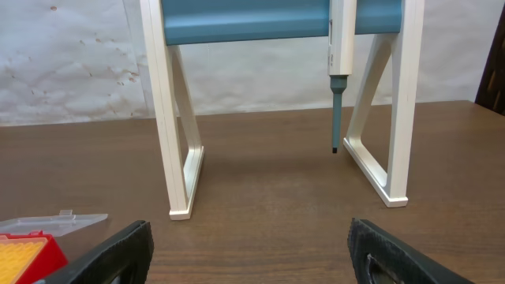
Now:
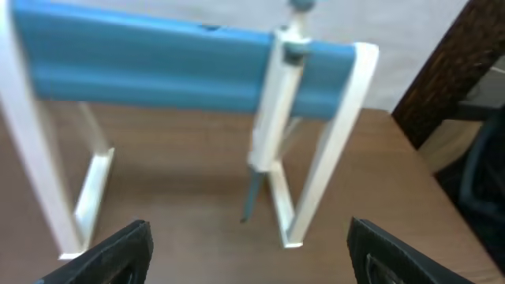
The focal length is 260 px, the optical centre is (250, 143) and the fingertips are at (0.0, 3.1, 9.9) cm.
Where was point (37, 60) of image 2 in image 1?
[167, 12]
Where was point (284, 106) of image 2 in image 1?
[351, 8]
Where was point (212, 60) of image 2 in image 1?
out of view
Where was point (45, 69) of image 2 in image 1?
[172, 18]
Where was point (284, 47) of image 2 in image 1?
out of view
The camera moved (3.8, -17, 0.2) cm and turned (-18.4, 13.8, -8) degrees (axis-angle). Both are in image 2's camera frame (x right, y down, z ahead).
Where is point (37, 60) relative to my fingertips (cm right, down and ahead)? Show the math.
Same point in image 1: (167, 12)
Lens distortion: small
Corrected for the turn = (167, 12) rotated by (18.4, -13.8, 8) degrees = (88, -171)
Disparity in y = -171 - 60 = -231 px
Pixels from centre = -171 - 143 = -314 px
Depth = (focal length * move down - pixels from centre * move ahead) / disparity = (260 * (-17) - (-314) * 0.2) / (-231) = (-4420 - (-62.8)) / (-231) = -4357.2 / (-231) = 18.9 cm
Right of the camera: about -15.7 cm
Down from the camera: about -6.2 cm
Offset = (right, down, depth) - fingertips = (-15.7, -6.2, 18.9) - (0.0, 3.1, 9.9) = (-15.7, -9.3, 9.0) cm
Is that point where the fingertips would close? no
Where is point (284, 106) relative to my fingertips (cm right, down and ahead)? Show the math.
Same point in image 1: (351, 8)
Lens distortion: small
Corrected for the turn = (351, 8) rotated by (18.4, -13.8, 8) degrees = (326, -90)
Disparity in y = -90 - 106 = -196 px
Pixels from centre = -90 - 143 = -233 px
Depth = (focal length * move down - pixels from centre * move ahead) / disparity = (260 * (-17) - (-233) * 0.2) / (-196) = (-4420 - (-46.6)) / (-196) = -4373.4 / (-196) = 22.3 cm
Right of the camera = (x - centre x) * depth / focal length = (284 - 250) * 22.3 / 260 = 2.9 cm
Down from the camera = (y - centre y) * depth / focal length = (106 - 143) * 22.3 / 260 = -3.2 cm
Offset = (right, down, depth) - fingertips = (2.9, -3.2, 22.3) - (0.0, 3.1, 9.9) = (2.9, -6.3, 12.4) cm
Is that point where the fingertips would close? no
